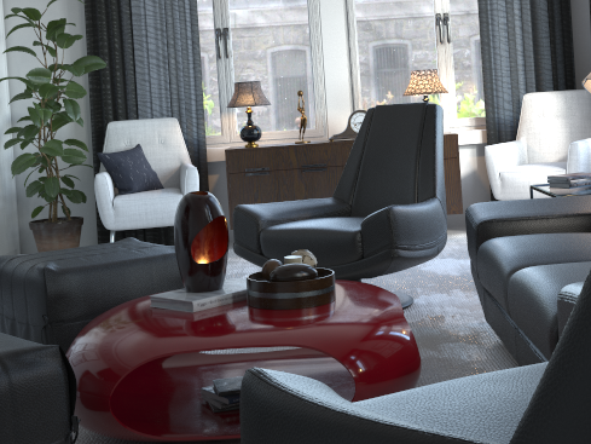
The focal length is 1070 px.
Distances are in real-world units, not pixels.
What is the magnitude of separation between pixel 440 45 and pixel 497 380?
5225 mm

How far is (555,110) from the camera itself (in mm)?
6476

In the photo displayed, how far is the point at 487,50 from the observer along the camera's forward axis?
664 centimetres

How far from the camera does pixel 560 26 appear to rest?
21.9 feet

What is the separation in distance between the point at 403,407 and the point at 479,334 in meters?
2.14

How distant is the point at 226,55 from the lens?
677 cm

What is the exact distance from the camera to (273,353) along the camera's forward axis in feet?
11.6

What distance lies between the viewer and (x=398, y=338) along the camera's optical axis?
2749 mm

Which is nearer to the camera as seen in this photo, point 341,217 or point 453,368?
point 453,368

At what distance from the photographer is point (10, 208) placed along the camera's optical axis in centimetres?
684

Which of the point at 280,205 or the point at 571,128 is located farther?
the point at 571,128

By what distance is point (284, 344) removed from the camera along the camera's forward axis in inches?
104

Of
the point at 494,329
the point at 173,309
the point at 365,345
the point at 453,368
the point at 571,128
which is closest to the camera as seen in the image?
the point at 365,345

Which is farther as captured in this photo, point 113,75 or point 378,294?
point 113,75

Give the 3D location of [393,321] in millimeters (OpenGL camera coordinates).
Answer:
(256, -256, -2823)

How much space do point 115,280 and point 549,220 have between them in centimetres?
149

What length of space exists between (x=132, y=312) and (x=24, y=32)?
4291mm

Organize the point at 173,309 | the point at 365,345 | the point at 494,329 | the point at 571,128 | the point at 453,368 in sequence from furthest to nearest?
the point at 571,128 → the point at 494,329 → the point at 453,368 → the point at 173,309 → the point at 365,345

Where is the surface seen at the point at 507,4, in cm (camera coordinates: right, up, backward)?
(133, 136, -659)

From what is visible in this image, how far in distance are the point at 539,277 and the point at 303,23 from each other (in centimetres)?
436

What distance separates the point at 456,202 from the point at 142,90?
6.86 ft

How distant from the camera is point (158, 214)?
6154 millimetres

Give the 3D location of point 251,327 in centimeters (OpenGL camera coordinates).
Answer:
(-11, -26, -274)
